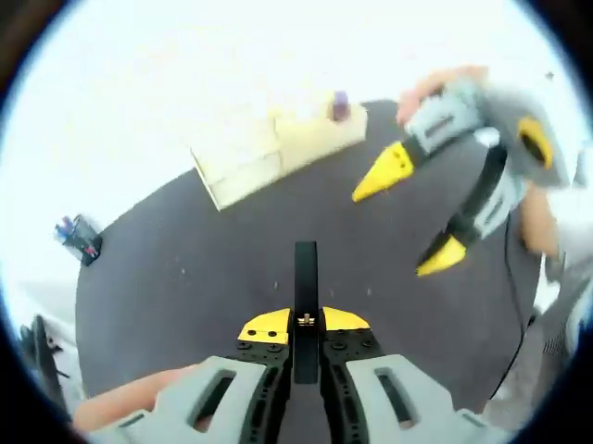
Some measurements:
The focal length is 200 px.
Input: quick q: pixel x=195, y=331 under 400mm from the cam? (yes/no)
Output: Yes.
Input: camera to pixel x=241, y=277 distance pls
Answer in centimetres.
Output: The depth is 22.3cm.
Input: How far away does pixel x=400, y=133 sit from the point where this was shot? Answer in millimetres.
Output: 420mm or so.
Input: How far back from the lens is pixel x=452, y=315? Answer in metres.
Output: Somewhere near 0.153m.
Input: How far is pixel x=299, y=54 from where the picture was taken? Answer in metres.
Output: 0.373m from the camera.
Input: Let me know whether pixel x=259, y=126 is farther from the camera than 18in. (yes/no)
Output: No.
